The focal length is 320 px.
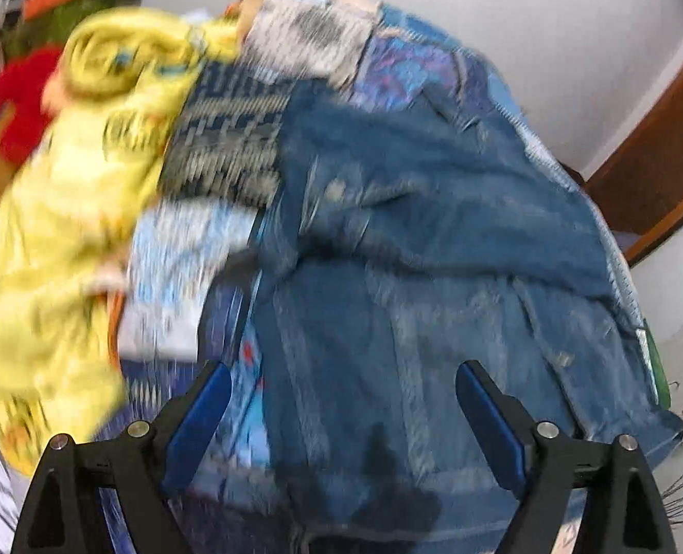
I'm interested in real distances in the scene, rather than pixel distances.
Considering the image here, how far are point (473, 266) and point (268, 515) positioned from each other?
0.25 m

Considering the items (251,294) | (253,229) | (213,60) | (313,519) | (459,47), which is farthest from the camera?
(459,47)

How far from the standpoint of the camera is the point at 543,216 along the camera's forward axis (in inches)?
12.98

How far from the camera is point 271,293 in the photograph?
248 mm

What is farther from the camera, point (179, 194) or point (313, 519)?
point (179, 194)

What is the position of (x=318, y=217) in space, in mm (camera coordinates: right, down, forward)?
(-18, -48, 252)

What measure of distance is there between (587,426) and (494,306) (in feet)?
0.42

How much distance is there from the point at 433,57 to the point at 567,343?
0.59 metres

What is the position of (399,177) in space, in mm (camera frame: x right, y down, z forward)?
(54, -94, 283)

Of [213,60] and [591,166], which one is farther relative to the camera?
[591,166]

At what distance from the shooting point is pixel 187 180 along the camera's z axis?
0.26 m

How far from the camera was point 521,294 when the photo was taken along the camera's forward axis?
0.843ft

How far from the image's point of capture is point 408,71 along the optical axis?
0.50 metres

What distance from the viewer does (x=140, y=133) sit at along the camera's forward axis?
0.880ft

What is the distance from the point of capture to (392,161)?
1.015ft

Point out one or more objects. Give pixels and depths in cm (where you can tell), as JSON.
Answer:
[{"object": "yellow printed garment", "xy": [69, 236]}, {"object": "blue denim garment", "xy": [408, 277], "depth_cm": 24.6}, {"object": "red cloth", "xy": [17, 108]}]

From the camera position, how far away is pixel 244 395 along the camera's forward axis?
0.700 ft

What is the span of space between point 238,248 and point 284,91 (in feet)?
0.82
